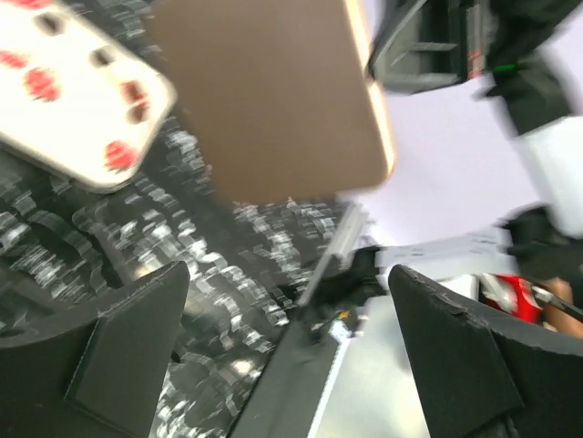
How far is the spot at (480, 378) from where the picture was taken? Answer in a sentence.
From the viewpoint of this photo, the spot at (480, 378) is 7.9 centimeters away.
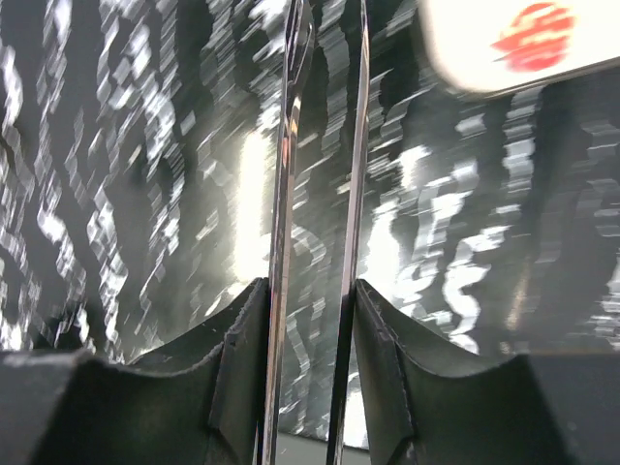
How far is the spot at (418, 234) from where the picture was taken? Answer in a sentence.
From the viewpoint of this photo, the spot at (418, 234) is 31.1 centimeters away.
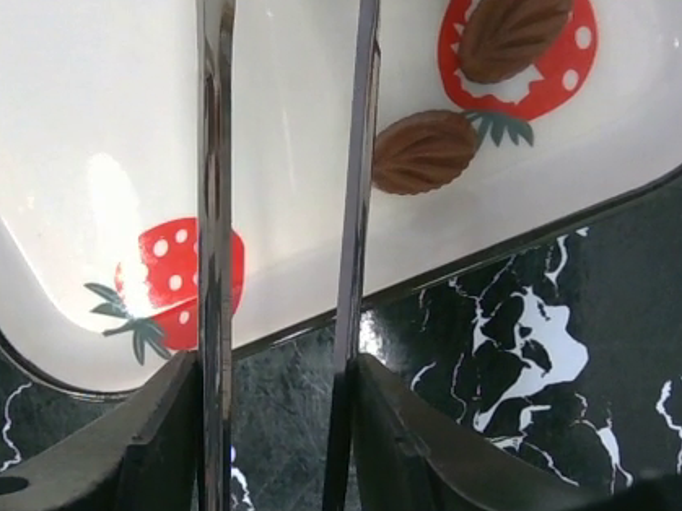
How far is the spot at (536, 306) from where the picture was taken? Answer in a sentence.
From the viewpoint of this photo, the spot at (536, 306) is 22.8 centimeters away.
